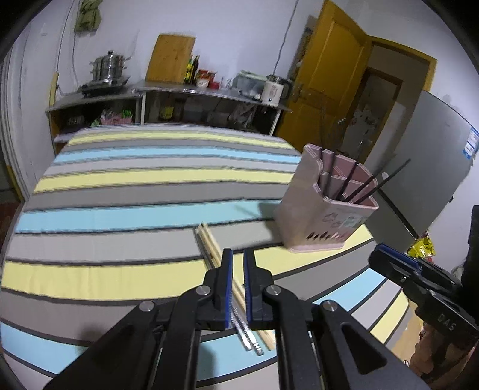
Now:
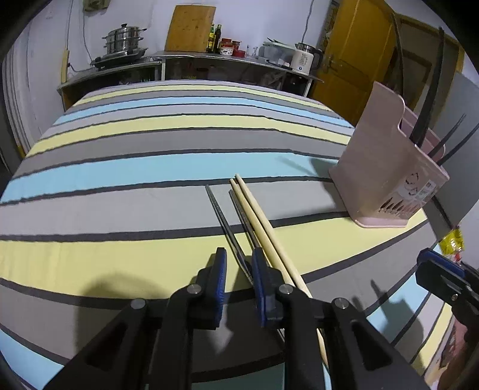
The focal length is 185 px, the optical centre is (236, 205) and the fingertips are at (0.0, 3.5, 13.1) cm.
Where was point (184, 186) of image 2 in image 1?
[169, 230]
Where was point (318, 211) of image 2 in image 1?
[258, 243]
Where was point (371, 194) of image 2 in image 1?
[299, 229]
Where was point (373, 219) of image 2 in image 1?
[303, 246]
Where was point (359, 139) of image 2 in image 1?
[291, 192]
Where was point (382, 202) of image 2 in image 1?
[307, 235]
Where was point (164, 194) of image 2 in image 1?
[156, 236]
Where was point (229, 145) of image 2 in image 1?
[197, 198]
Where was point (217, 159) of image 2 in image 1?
[188, 210]
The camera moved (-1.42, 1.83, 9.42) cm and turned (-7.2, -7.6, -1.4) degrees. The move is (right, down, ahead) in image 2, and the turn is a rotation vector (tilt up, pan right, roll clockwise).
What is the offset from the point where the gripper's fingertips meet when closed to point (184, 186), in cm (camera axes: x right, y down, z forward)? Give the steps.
In image 1: (169, 230)
Lens distortion: too large to triangulate
Depth by eye: about 16.0 cm
Right of the camera = (x - centre x) * depth / focal length = (184 - 236) * 16.0 / 185 = -4.5 cm
Down from the camera = (y - centre y) * depth / focal length = (186 - 205) * 16.0 / 185 = -1.6 cm
Offset = (right, down, depth) - fingertips = (-4.5, -1.6, 16.0) - (0.0, 3.5, 13.1) = (-4.5, -5.1, 2.9) cm
Is that point where the fingertips would close? no
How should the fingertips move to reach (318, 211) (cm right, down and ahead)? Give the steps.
In image 1: (258, 243)
Lens distortion: too large to triangulate
Depth by eye: about 16.9 cm
Right of the camera: about 8.0 cm
Down from the camera: about 0.6 cm
Offset = (right, down, depth) - fingertips = (8.0, 0.6, 16.9) - (0.0, 3.5, 13.1) = (8.0, -2.9, 3.8) cm
Is that point where the fingertips would close? no
